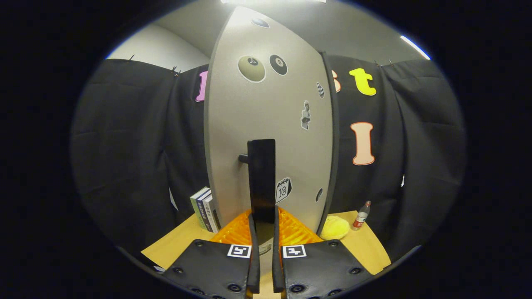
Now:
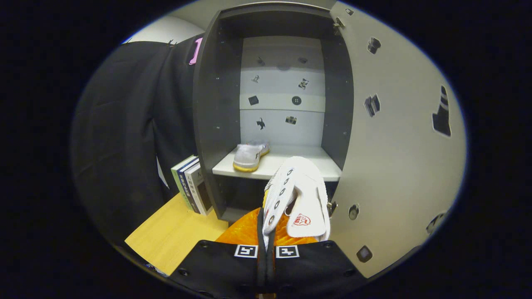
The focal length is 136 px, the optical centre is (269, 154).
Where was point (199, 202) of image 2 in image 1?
[213, 223]
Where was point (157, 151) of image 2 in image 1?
[169, 180]
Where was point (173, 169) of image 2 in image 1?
[192, 198]
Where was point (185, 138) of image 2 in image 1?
[195, 171]
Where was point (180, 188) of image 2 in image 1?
[197, 212]
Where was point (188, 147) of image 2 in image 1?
[199, 178]
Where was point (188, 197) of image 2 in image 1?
[203, 219]
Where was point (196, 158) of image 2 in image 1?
[208, 190]
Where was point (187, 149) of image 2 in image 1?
[198, 180]
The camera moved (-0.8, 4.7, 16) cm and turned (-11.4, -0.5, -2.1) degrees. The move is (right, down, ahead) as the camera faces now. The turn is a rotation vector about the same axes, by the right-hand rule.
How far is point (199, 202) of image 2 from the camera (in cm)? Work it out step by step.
In image 1: (213, 223)
Lens distortion: too large to triangulate
Depth ≈ 45.2 cm
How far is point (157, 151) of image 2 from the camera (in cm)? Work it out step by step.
In image 1: (169, 180)
Lens distortion: too large to triangulate
Depth ≈ 66.8 cm
